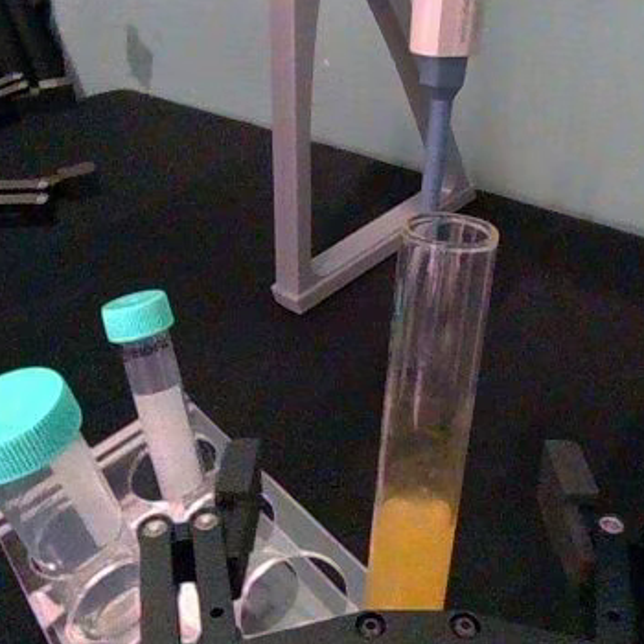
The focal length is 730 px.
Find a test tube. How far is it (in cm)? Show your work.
Pixel: (138, 321)
Edge pixels: (130, 295), (195, 493)
Apparent size = √((195 − 130)² + (493 − 295)²) = 208 px
Actual size ≈ 7.1 cm
Depth = focal length × actual size / apparent size = 730 × 7.1 / 208 = 24.9 cm
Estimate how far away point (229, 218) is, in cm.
55.0
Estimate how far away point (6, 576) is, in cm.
29.7
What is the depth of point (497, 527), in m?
0.29
